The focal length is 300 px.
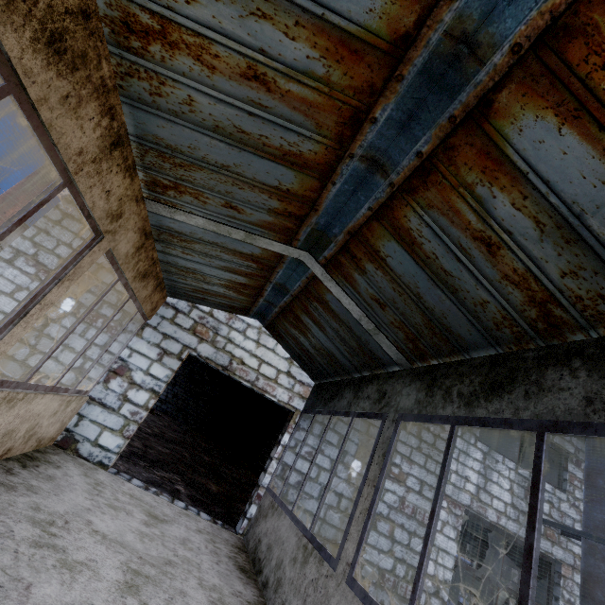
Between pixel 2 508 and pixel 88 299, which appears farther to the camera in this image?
pixel 88 299

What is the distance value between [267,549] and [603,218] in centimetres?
508

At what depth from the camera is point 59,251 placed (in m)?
5.56

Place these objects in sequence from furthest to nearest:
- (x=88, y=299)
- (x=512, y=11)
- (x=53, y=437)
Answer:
(x=88, y=299), (x=53, y=437), (x=512, y=11)

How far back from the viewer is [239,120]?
209cm

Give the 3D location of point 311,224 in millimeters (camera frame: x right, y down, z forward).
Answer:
(90, -783, 3037)

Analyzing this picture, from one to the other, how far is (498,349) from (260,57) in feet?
8.85

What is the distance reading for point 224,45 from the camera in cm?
167

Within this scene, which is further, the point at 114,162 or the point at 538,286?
the point at 114,162

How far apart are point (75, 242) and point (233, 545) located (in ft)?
19.5

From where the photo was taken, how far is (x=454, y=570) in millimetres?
59031

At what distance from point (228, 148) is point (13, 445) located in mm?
4205

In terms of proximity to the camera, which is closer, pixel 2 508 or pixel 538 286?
pixel 538 286

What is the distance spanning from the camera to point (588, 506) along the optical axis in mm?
6598

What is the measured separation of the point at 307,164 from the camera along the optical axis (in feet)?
7.70

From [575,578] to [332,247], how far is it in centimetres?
994

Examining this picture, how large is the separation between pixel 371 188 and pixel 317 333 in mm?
2757

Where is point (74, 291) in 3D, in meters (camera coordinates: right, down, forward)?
(-4.11, -0.20, 5.45)

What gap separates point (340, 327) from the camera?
4.12 metres

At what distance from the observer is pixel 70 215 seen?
5812 mm

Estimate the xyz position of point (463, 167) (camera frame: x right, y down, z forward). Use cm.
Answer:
(98, -82, 184)

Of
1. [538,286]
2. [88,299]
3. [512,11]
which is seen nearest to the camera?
[512,11]

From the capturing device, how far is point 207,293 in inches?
212
